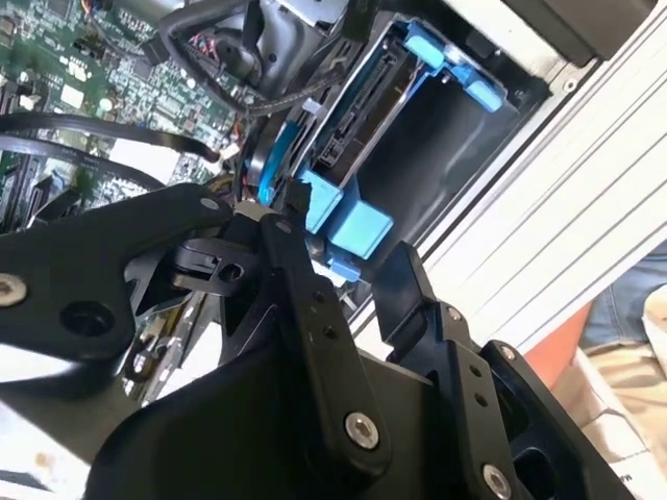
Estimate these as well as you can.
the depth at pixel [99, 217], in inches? I'd say 3.2in.
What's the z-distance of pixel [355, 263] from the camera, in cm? Around 21.4cm.
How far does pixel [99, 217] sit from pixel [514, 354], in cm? I get 10.8cm.
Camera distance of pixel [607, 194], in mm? The depth is 370mm.
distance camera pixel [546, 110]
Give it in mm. Estimated at 165mm.
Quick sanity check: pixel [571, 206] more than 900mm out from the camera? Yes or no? No
